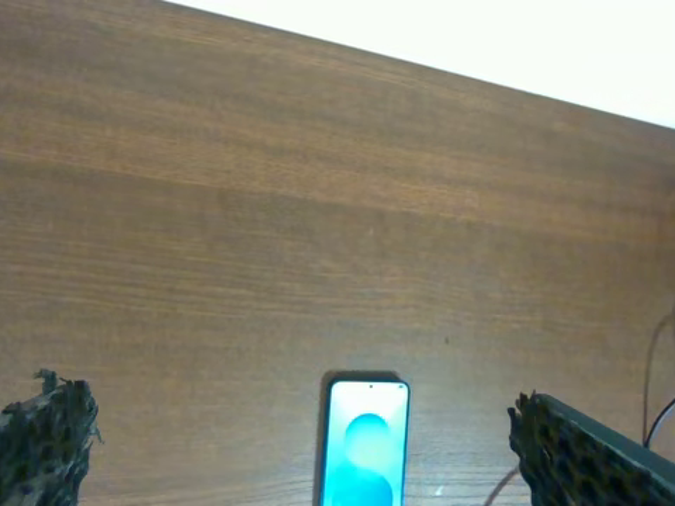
I'm aiming for the phone: left or right from here? right
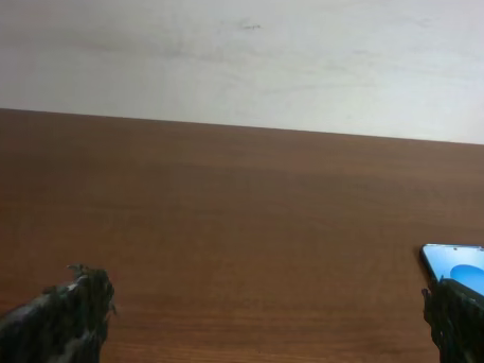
I'm aiming for the phone: left or right from here? right
